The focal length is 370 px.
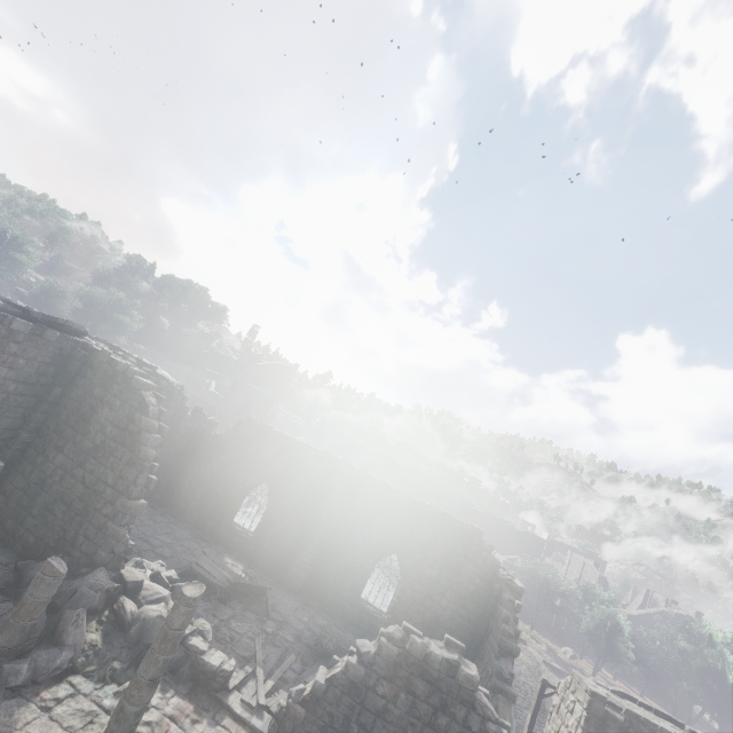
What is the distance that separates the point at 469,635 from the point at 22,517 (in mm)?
19204

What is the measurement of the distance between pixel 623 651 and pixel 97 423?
5685cm

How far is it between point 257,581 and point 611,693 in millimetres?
17394

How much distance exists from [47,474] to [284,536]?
11495 millimetres

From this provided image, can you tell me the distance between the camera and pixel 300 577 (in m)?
18.8

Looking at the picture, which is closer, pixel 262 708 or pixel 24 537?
pixel 262 708

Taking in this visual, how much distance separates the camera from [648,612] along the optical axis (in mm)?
57531

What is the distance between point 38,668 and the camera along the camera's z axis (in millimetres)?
8469

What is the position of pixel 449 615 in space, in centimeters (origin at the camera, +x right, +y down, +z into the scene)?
(411, 1234, 1816)

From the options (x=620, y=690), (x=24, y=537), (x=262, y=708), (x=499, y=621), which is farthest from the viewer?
(x=620, y=690)

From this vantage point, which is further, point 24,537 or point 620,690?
point 620,690

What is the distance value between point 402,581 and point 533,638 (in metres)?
41.3

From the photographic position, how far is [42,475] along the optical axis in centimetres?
1270

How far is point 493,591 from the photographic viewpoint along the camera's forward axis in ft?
59.1

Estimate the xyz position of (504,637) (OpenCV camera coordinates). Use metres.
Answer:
(5.77, 11.32, 15.31)

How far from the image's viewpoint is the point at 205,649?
10781 millimetres

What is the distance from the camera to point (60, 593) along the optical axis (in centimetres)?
1068

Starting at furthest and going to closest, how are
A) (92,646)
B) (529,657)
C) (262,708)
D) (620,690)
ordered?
(529,657), (620,690), (262,708), (92,646)

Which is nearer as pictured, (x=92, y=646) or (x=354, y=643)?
(x=92, y=646)

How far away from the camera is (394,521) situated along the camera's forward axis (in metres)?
19.8

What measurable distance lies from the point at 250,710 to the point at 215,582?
605 centimetres

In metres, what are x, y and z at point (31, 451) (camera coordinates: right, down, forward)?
(-11.95, 3.04, 13.07)

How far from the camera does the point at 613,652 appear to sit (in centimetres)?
4256
